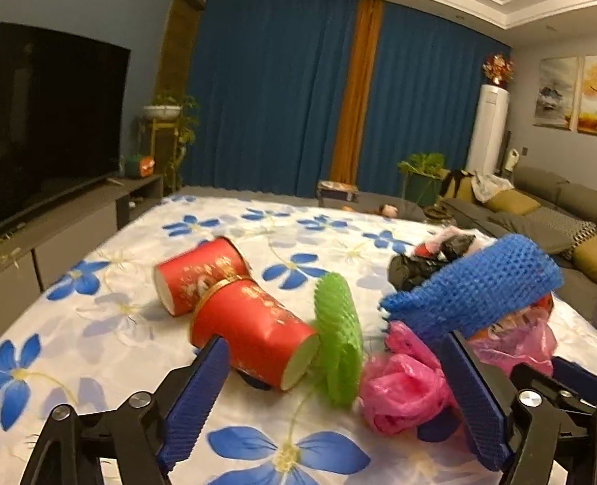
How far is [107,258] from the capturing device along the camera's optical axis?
361 mm

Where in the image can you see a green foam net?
[339, 339]

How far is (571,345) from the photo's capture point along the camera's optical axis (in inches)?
10.46

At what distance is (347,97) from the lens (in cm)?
291.6

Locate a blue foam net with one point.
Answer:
(476, 289)

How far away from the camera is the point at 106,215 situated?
1347 mm

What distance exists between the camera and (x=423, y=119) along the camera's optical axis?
2955mm

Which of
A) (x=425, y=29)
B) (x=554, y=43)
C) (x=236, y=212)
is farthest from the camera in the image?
(x=425, y=29)

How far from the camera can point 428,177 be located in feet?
4.324

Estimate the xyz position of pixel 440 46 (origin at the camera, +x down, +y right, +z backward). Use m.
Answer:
(-2.193, 1.470, -2.637)

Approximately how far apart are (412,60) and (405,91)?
1.226ft

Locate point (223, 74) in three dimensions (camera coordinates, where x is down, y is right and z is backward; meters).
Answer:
(-1.742, -0.823, -2.834)

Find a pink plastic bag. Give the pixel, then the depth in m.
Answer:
[400,390], 0.164 m

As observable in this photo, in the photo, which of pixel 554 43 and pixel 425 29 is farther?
pixel 425 29

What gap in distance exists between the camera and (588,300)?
3.042ft

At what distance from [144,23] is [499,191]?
3.162m

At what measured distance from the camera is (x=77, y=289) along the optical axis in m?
0.288

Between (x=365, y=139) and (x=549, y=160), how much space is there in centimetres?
190.1

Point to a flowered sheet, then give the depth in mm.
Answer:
[288,462], 154 mm

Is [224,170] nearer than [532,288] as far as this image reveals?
No

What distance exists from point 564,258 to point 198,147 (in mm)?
3381

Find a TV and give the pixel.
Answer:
[18, 135]
